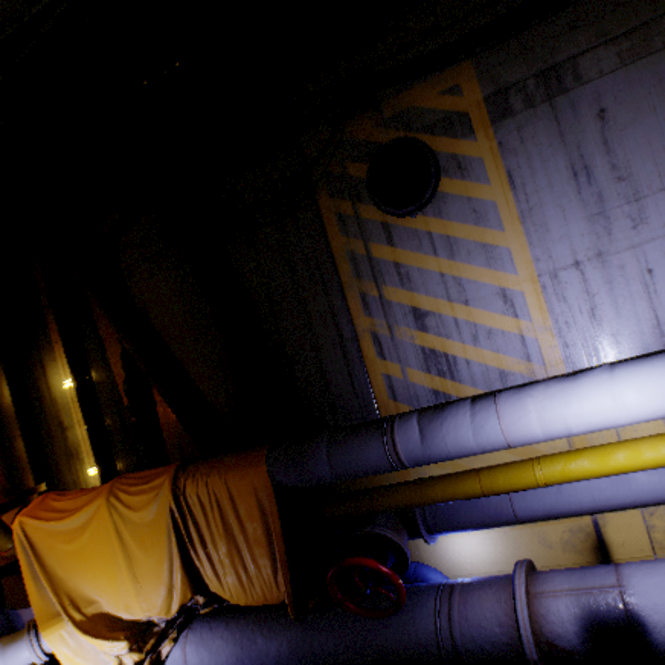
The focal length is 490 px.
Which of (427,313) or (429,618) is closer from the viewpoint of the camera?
(429,618)

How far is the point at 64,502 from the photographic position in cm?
627

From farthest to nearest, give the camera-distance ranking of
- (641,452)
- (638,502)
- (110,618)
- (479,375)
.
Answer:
1. (110,618)
2. (479,375)
3. (638,502)
4. (641,452)

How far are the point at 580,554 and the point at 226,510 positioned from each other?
11.9 feet

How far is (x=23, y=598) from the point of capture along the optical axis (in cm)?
676

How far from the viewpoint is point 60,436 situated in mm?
8097

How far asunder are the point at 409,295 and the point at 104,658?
525 cm

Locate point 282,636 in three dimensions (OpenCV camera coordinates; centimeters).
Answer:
(-46, 301, 487)

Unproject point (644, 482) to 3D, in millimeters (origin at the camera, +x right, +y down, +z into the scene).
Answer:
(2563, 1229, 3708)

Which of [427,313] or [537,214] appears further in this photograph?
[427,313]

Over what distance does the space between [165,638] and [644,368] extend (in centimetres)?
559

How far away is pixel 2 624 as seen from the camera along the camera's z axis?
735 cm

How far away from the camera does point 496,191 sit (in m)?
4.80

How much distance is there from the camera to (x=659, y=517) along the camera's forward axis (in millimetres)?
4288

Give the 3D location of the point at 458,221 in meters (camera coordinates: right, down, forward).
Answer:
(1.34, -1.16, 5.00)

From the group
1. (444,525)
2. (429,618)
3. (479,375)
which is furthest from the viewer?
(479,375)

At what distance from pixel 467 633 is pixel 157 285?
18.3 ft

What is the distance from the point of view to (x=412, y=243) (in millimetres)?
5252

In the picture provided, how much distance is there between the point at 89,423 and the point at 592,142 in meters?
7.30

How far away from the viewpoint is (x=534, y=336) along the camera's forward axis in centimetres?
472

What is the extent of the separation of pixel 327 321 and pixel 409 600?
9.98ft

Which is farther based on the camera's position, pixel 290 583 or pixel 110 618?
pixel 110 618

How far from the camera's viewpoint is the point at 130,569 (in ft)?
18.4
